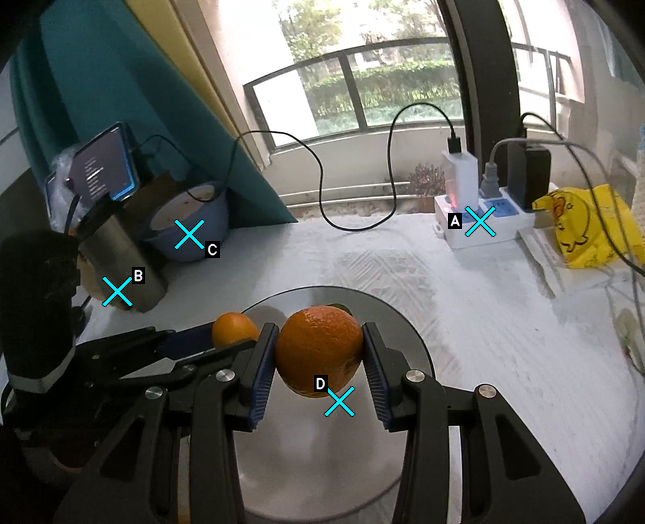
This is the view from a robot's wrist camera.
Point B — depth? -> about 11.1 in
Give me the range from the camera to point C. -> about 12.1 in
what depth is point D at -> about 5.9 in
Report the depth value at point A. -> about 8.1 in
